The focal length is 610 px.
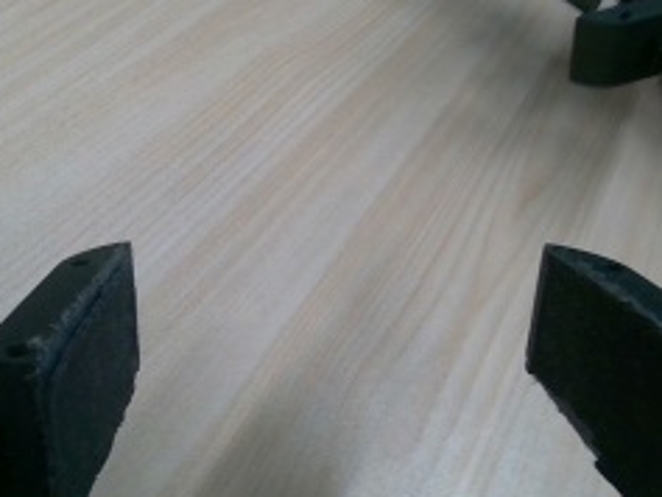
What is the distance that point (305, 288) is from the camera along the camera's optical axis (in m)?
0.151

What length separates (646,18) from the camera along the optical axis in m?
0.171

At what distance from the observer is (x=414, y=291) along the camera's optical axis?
0.165m

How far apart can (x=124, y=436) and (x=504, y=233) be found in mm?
129

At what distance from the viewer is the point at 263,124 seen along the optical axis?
0.594 feet

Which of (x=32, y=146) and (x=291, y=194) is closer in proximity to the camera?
(x=32, y=146)

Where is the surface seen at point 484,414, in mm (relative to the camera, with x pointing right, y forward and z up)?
(37, 150, -40)

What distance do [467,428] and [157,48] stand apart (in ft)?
0.459

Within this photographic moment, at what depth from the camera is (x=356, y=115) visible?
0.656ft

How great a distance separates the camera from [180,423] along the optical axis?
12.0 centimetres

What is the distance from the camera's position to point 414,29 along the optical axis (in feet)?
0.809

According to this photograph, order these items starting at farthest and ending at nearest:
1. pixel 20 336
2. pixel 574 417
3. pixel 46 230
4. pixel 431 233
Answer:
pixel 431 233 > pixel 46 230 > pixel 574 417 > pixel 20 336

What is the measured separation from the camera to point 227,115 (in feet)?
0.582

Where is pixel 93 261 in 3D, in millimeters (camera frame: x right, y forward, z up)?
(-36, 88, -2)

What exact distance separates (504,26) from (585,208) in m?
0.103

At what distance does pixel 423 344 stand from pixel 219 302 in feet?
0.173

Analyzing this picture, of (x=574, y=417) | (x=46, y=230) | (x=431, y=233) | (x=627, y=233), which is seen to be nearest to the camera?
(x=574, y=417)

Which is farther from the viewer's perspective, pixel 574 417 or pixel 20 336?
pixel 574 417

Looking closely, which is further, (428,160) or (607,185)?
(607,185)

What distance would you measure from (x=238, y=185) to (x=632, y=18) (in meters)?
0.117

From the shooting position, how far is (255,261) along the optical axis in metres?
0.151

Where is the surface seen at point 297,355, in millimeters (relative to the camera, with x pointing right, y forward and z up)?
(-8, 140, -25)

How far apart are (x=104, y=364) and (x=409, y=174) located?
12.9cm
